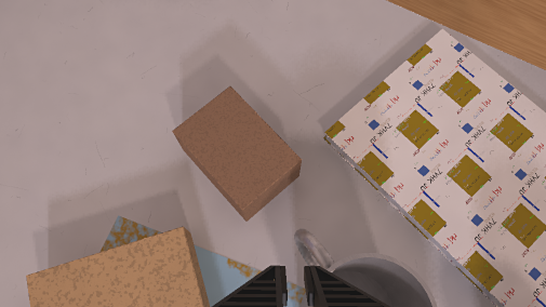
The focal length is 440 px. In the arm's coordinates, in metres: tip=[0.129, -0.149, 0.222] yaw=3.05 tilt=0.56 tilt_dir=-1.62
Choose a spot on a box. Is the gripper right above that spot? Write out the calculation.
Box: pixel (238, 152)
Where the gripper would land: (284, 295)
Offset right in the picture ≈ -0.039 m
Offset up in the picture ≈ 0.112 m
Picture right, in the arm's axes = (cos(yaw), sin(yaw)) = (cos(3.05), sin(3.05)) = (-0.996, 0.091)
Picture up, in the arm's axes = (-sin(yaw), cos(yaw)) = (-0.091, -0.996)
Move = offset right * picture right + offset up * picture up = -0.039 * (-0.996, 0.091) + 0.112 * (-0.091, -0.996) = (0.029, -0.115) m
Goal = tip + move = (0.129, -0.149) + (0.029, -0.115) = (0.158, -0.264) m
Distance to move = sqrt(0.029^2 + (-0.115)^2) = 0.119 m
Lined up (within 0.02 m)? 0.119 >= 0.02, so no
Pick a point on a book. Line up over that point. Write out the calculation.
Book: pixel (487, 181)
Where the gripper would land: (284, 295)
Offset right in the picture ≈ 0.182 m
Offset up in the picture ≈ 0.099 m
Picture right, in the arm's axes = (cos(yaw), sin(yaw)) = (cos(3.05), sin(3.05)) = (-0.996, 0.091)
Picture up, in the arm's axes = (-sin(yaw), cos(yaw)) = (-0.091, -0.996)
Move = offset right * picture right + offset up * picture up = 0.182 * (-0.996, 0.091) + 0.099 * (-0.091, -0.996) = (-0.190, -0.082) m
Goal = tip + move = (0.129, -0.149) + (-0.190, -0.082) = (-0.061, -0.231) m
Distance to move = sqrt((-0.190)^2 + (-0.082)^2) = 0.207 m
Lined up to begin with (within 0.02 m)? 0.207 >= 0.02, so no
